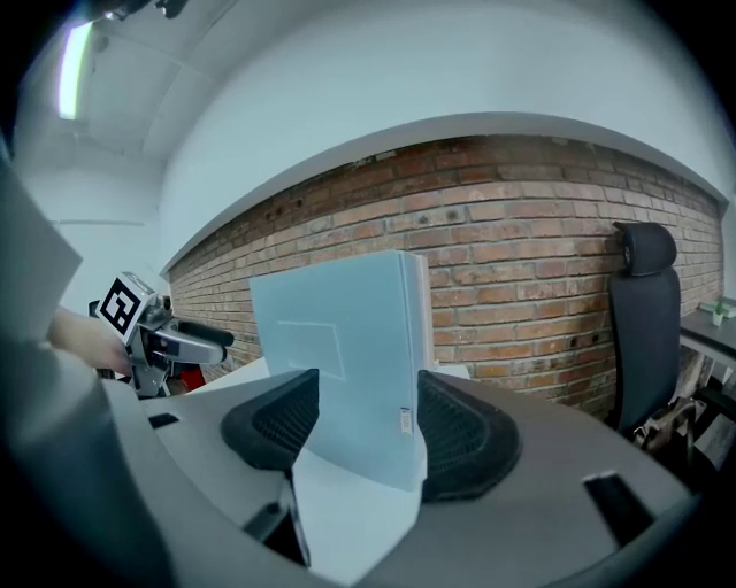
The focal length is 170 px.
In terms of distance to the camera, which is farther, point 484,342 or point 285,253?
point 285,253

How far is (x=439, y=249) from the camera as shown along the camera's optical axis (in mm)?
474

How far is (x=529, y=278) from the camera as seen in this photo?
389 millimetres

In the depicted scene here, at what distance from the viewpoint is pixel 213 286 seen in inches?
37.47

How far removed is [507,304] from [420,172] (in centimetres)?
47.0

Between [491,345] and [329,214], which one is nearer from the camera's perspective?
[491,345]

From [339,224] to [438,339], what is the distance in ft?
1.63

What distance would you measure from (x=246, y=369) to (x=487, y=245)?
32.08 inches

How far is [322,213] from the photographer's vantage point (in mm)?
596

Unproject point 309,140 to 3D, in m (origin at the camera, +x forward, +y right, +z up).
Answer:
(0.426, -0.181, 0.457)

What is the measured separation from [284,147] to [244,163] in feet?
0.83

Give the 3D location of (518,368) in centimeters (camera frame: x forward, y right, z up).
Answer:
(41.3, 46.3, -24.8)

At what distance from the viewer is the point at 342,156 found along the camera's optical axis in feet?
1.50

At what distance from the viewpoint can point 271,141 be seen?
48.2 centimetres

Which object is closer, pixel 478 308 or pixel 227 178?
pixel 478 308

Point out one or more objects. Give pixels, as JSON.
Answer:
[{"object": "binder", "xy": [346, 357]}]

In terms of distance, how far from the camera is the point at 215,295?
949 mm

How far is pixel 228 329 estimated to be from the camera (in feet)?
3.01
